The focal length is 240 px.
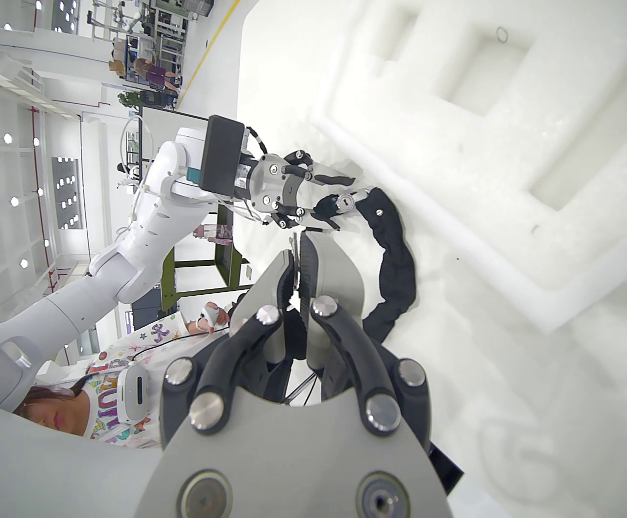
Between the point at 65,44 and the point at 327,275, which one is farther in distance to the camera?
the point at 65,44

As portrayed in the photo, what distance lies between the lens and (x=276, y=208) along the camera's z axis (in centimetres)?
28.7

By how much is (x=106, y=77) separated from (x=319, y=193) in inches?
268.94

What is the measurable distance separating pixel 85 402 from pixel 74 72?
6652 mm

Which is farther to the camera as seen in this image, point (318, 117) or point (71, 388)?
point (71, 388)

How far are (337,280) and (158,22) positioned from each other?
6679 mm

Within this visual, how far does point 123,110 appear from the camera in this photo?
17.083 ft

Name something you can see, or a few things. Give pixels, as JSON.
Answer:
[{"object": "small key", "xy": [293, 240]}]

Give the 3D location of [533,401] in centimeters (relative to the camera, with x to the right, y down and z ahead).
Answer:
(17.0, 11.3, 15.5)

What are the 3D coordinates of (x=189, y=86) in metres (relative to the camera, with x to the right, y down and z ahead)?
(-2.349, -3.312, 4.602)

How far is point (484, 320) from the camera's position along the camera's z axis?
7.23 inches

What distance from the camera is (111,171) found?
535.1 centimetres

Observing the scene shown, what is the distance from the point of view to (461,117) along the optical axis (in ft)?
0.510

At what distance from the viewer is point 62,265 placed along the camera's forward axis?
5.384m

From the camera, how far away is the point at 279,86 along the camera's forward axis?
1.392 ft

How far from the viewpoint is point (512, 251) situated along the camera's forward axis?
0.136 meters

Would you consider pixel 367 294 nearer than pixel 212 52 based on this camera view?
Yes

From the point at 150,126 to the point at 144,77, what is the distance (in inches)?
189.07
